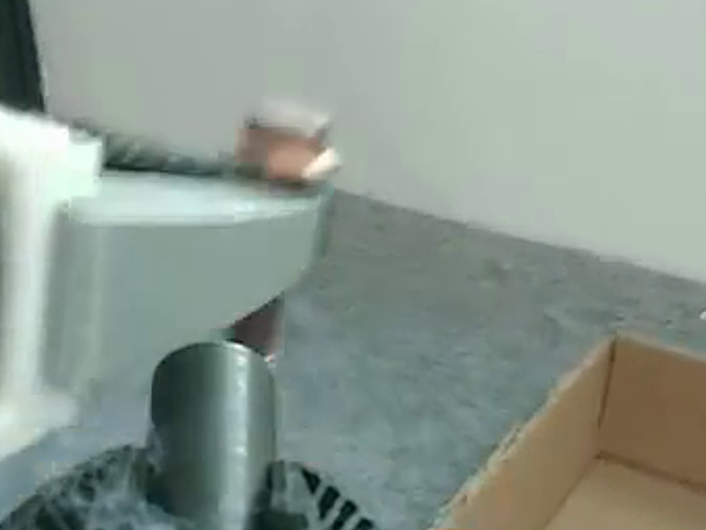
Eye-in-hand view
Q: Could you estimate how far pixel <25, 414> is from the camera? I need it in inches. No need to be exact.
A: About 4 inches from the camera.
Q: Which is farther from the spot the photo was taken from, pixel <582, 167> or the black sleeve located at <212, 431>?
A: Farther: pixel <582, 167>
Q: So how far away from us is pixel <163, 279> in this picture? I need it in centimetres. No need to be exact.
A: Roughly 12 centimetres from the viewpoint.
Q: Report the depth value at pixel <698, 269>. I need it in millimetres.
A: Maybe 494 millimetres.
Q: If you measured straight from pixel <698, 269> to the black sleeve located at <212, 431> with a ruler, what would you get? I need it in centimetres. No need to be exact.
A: That's roughly 43 centimetres.
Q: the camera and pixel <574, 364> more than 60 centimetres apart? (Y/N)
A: N.
